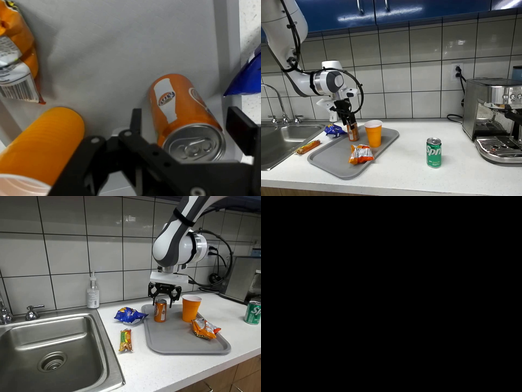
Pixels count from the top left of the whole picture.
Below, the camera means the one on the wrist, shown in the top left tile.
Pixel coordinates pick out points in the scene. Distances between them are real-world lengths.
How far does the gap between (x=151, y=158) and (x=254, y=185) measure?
0.137 feet

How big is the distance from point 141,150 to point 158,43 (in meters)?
0.153

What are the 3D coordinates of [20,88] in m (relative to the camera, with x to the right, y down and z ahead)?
(-0.106, -0.009, 0.205)

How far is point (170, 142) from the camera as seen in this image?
16.3 cm

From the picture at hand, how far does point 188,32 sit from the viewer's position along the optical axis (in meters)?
0.214

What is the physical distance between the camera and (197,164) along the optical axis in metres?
0.095

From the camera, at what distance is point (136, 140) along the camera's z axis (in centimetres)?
11.3

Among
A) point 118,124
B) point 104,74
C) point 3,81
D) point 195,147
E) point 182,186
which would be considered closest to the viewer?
point 182,186

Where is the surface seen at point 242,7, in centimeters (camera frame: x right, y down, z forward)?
(11.9, -9.5, 20.1)

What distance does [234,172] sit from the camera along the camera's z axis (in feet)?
0.285

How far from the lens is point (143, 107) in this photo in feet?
0.855

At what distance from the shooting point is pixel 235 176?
8.4 centimetres

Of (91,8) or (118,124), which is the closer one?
(91,8)

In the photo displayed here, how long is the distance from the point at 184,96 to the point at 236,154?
17.6 centimetres

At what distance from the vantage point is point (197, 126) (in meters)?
0.157

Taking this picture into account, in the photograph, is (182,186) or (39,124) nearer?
(182,186)

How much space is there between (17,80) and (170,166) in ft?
0.556
